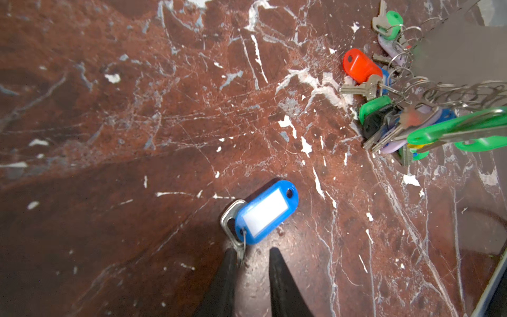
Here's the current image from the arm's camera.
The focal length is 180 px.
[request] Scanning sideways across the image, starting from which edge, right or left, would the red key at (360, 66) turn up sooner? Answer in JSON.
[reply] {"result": "right"}
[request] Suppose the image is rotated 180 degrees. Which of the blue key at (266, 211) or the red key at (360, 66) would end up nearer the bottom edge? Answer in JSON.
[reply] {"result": "the red key"}
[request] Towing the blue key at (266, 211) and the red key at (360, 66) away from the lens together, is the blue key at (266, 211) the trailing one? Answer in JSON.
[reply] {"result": "yes"}
